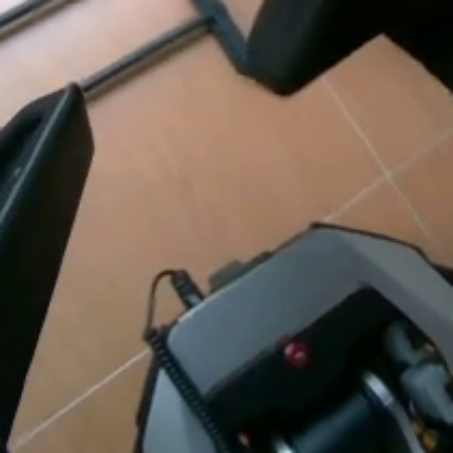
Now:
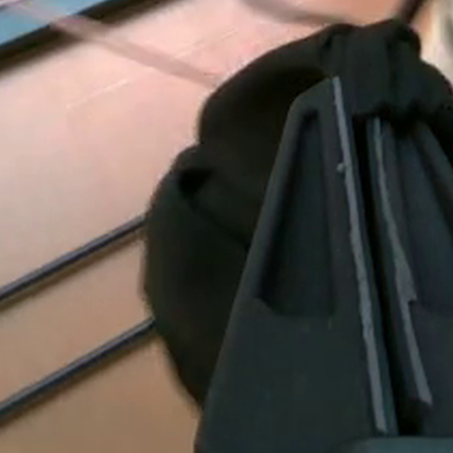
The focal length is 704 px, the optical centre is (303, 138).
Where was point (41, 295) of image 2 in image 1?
out of view
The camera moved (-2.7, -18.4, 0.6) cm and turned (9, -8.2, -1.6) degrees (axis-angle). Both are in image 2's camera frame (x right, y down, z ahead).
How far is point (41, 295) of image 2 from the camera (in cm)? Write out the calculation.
Same point in image 1: out of view, so can't triangulate
Depth: about 131.0 cm
